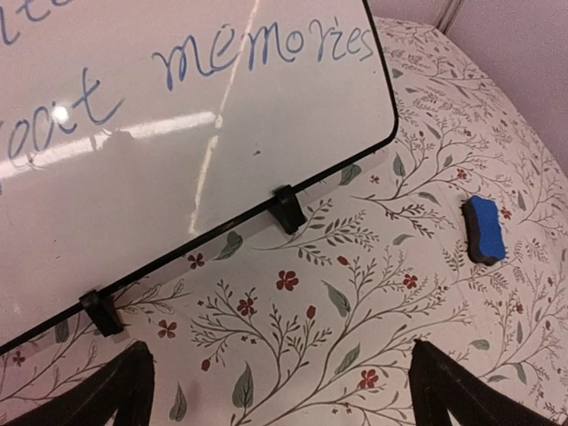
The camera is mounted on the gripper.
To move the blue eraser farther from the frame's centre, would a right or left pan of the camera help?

Left

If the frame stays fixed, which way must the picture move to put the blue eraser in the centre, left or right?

Left

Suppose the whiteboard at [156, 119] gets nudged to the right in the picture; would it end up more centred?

Yes

